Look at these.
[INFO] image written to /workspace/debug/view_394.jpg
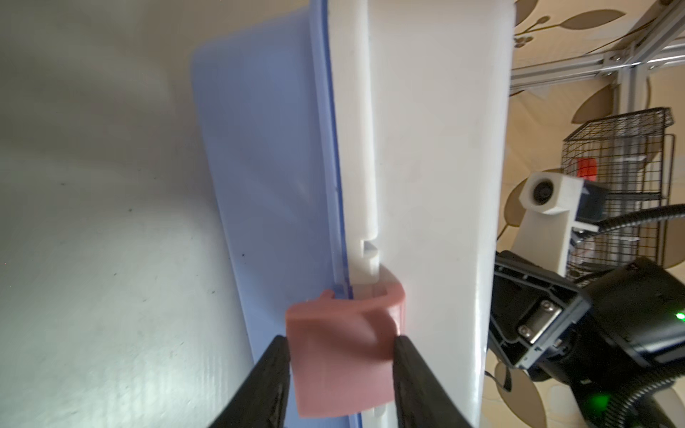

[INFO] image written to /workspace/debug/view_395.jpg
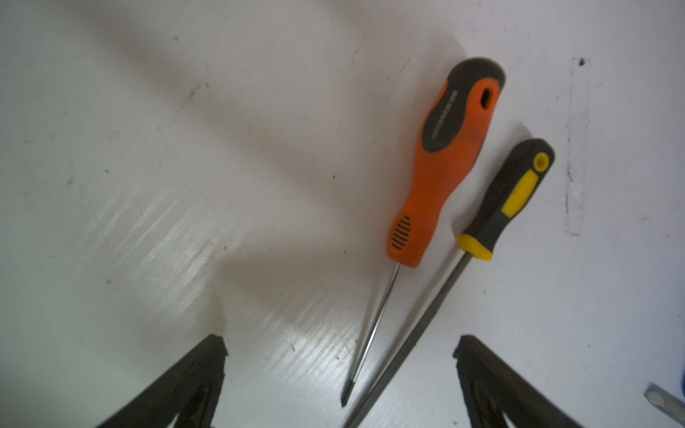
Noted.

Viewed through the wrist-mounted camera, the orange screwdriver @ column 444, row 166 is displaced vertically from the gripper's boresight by 6cm up.
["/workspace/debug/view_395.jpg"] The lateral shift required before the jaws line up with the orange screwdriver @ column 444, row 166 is 4cm right.
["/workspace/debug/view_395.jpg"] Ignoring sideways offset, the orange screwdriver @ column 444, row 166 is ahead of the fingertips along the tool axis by 3cm.
